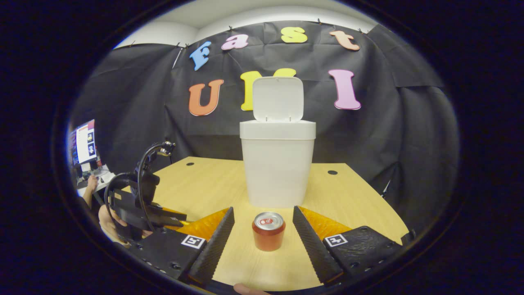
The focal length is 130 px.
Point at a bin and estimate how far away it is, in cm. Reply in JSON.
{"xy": [278, 163], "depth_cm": 33.5}
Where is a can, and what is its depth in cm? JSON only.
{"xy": [268, 232], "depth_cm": 18.6}
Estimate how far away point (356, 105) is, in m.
0.548
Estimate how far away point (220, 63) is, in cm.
72.4
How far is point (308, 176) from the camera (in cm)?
35.4
